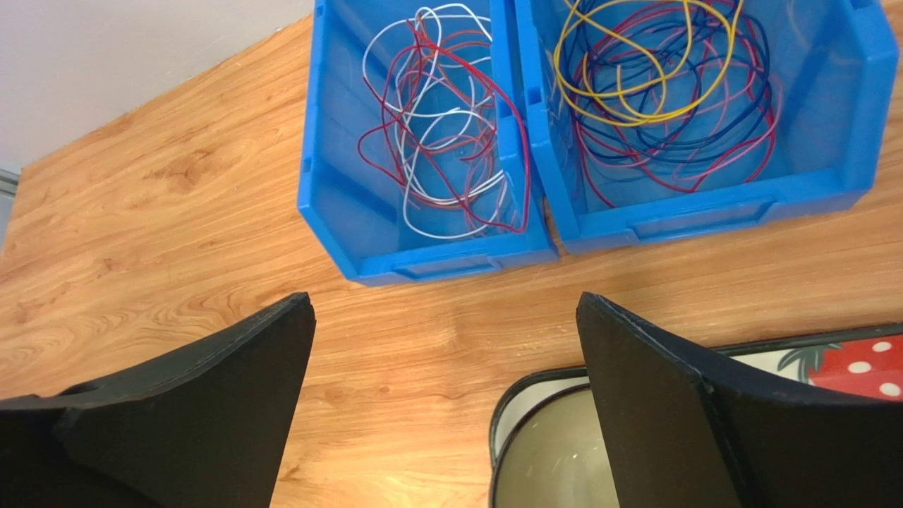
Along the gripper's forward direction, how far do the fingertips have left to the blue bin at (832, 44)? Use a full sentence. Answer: In the pointing direction, the distance still to close between the jaws and the blue bin at (832, 44) is 12.6 centimeters.
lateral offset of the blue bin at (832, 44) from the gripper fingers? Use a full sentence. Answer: Relative to the jaws, the side-to-side position of the blue bin at (832, 44) is 18.0 centimeters right.
